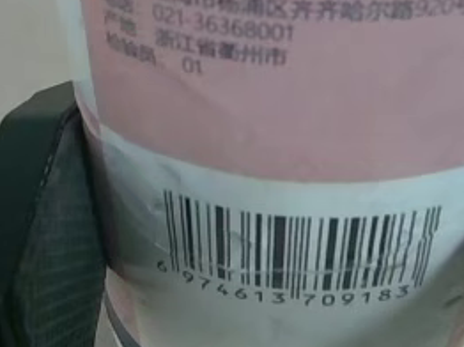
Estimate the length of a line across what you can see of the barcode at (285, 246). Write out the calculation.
Physical size ≈ 2.6 cm
Edges: (168, 240), (430, 254)
Apparent size = √((430 − 168)² + (254 − 240)²) = 262 px
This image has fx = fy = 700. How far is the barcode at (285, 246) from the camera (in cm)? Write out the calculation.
Depth = focal length × physical size / apparent size = 700 × 2.6 / 262 = 6.9 cm
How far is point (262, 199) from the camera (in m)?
0.06
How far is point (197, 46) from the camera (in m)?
0.06
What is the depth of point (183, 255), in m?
0.07
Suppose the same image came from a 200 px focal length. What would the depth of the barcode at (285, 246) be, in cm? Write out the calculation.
Depth = focal length × physical size / apparent size = 200 × 2.6 / 262 = 2.0 cm
